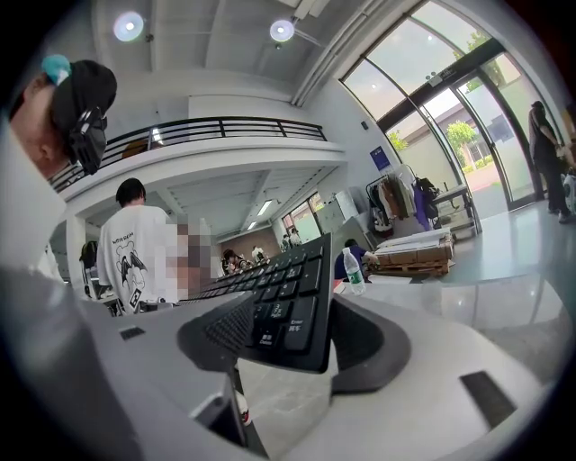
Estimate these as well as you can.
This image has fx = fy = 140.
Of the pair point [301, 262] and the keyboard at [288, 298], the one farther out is point [301, 262].
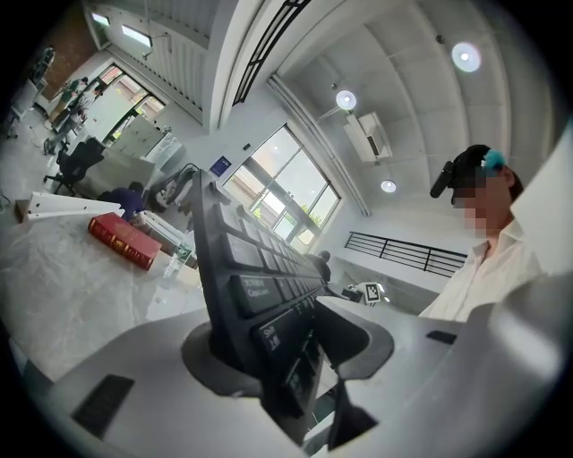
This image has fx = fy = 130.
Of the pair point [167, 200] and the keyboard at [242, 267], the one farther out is point [167, 200].
